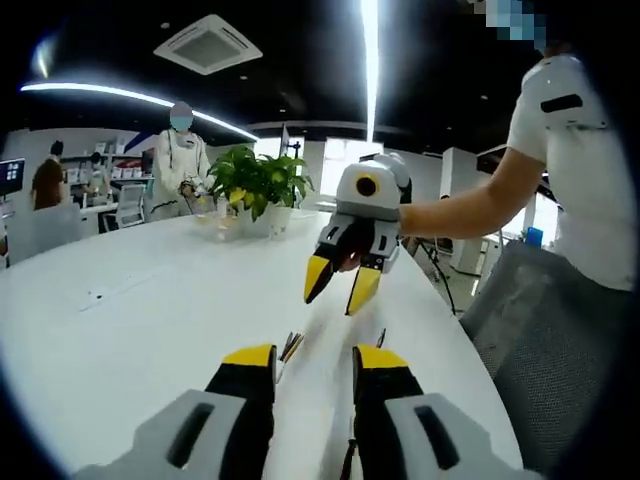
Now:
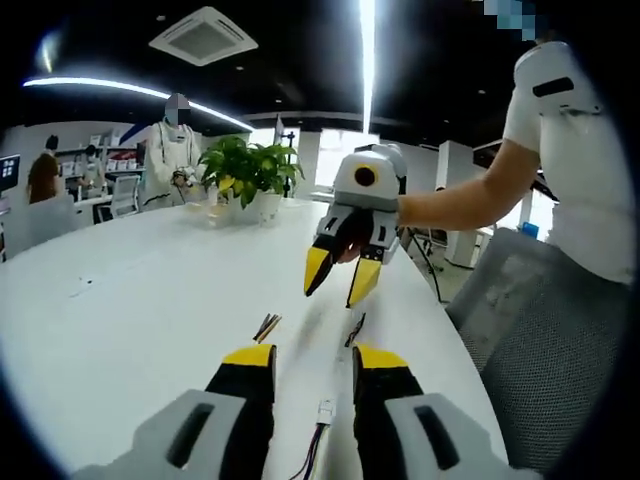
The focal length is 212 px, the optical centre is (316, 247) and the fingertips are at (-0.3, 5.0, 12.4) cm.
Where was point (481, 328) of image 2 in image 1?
[490, 335]
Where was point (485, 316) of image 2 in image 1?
[493, 322]
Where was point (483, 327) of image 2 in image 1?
[491, 333]
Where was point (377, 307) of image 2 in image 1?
[379, 315]
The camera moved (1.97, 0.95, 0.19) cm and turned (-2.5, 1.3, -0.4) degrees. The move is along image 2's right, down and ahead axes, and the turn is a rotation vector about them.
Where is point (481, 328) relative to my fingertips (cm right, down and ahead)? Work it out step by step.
Match in image 1: (490, 335)
Lens distortion: too large to triangulate
Depth by eye ≈ 21.6 cm
Right of the camera ≈ 23.4 cm
Down from the camera ≈ 11.5 cm
From the fingertips = (right, down, depth) - fingertips = (23.4, 11.5, 21.6) - (-0.3, 5.0, 12.4) = (23.7, 6.5, 9.2) cm
Is that point where the fingertips would close? no
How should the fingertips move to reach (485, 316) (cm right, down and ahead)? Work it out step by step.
Match in image 1: (493, 322)
Lens distortion: too large to triangulate
Depth by eye ≈ 21.9 cm
Right of the camera ≈ 24.2 cm
Down from the camera ≈ 9.9 cm
From the fingertips = (right, down, depth) - fingertips = (24.2, 9.9, 21.9) - (-0.3, 5.0, 12.4) = (24.5, 4.9, 9.5) cm
Is that point where the fingertips would close? no
